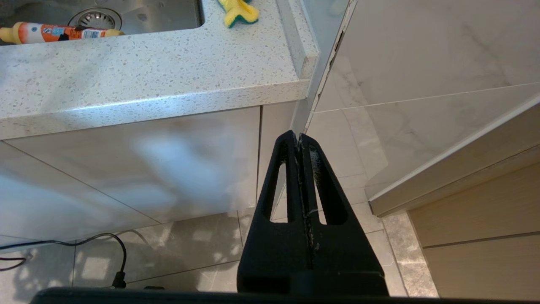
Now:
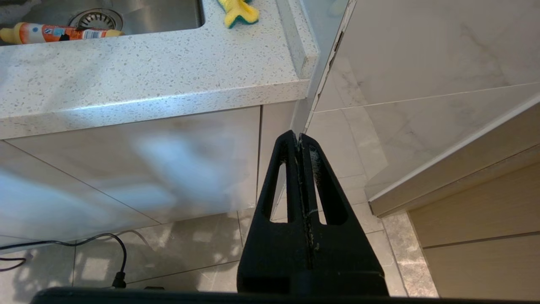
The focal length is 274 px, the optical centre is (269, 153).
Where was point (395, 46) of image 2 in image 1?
[396, 46]
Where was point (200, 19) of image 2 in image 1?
[199, 19]
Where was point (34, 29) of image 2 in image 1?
[33, 29]
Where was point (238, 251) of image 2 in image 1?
[237, 250]
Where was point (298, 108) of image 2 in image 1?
[298, 108]
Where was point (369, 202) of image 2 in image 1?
[369, 202]
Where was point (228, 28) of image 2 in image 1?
[228, 27]
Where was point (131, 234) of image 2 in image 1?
[131, 234]
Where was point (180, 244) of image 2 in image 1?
[180, 244]
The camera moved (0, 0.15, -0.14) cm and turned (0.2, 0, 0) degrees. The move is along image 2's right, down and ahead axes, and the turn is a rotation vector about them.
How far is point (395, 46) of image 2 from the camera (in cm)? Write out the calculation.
In image 1: (396, 46)
Lens distortion: small
With the camera's turn undone = (396, 46) rotated by (-0.2, 0, 0) degrees = (396, 47)
Shift in x = 396 − 395 = 1 px, too small to triangulate
Estimated depth ≈ 27.9 cm
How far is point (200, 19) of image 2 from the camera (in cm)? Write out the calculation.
In image 1: (199, 19)
Lens distortion: small
With the camera's turn undone = (199, 19) rotated by (-0.2, 0, 0) degrees = (199, 20)
Shift in x = 199 − 200 = -1 px, too small to triangulate
Estimated depth ≈ 40.3 cm
